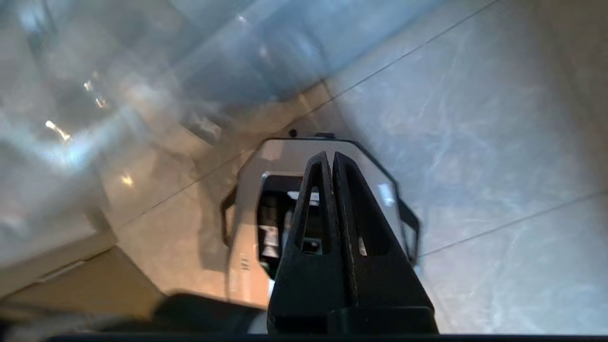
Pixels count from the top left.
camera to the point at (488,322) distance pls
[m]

1.001 m

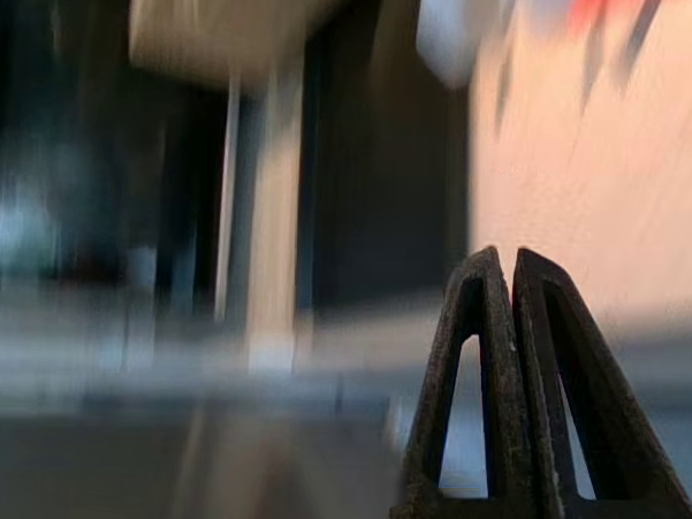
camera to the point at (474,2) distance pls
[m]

0.483 m

